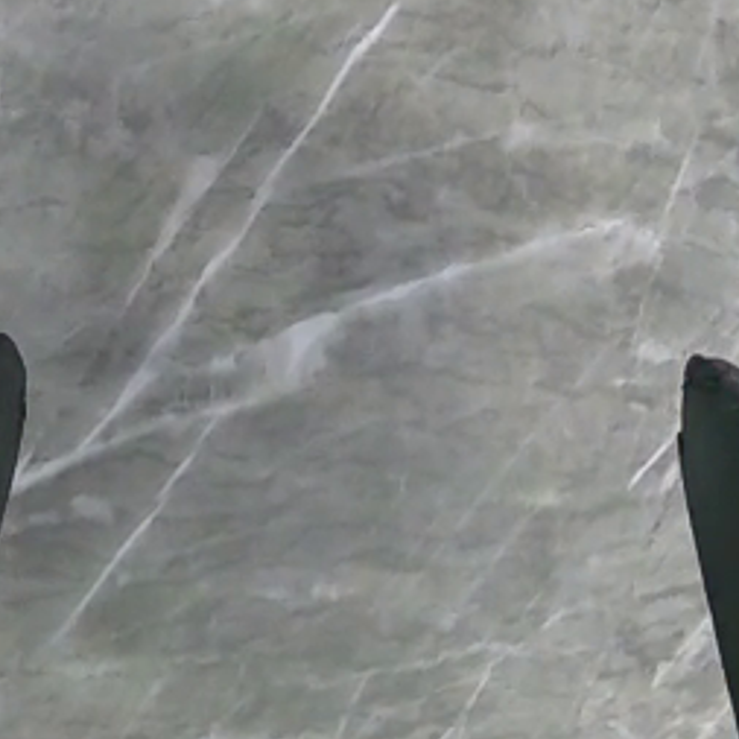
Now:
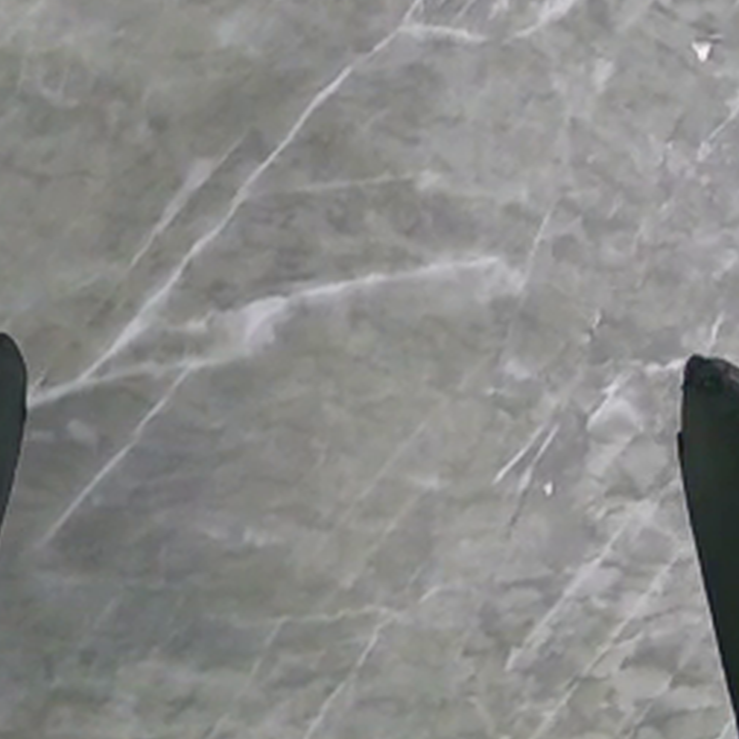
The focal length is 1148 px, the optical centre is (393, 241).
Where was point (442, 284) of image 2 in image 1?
[547, 264]
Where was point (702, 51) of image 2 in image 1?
out of view
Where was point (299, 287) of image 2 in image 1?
[353, 297]
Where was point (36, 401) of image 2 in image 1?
[27, 480]
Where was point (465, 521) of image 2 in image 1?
[594, 535]
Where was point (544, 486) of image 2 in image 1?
hidden
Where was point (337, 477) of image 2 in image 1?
[424, 510]
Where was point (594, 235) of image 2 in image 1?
out of view
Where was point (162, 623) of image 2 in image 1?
[221, 697]
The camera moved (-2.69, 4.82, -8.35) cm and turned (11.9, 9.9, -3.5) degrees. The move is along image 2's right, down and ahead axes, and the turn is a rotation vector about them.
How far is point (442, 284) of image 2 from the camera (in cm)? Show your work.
Match in image 1: (547, 264)
Lens distortion: small
Without the rotation = (547, 264) rotated by (-11.9, -9.9, 3.5) degrees = (339, 510)
Shift in y = 510 - 284 = 226 px
Pixels from centre = 510 - 241 = 269 px
Depth = (focal length * move down - pixels from centre * move ahead) / shift = (1148 * 4.82 - 269 * (-8.35)) / 226 = (5533.36 - (-2246.15)) / 226 = 7779.51 / 226 = 34.4 cm
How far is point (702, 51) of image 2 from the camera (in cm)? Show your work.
Match in image 1: out of view, so can't triangulate
Depth by eye ≈ 39.4 cm
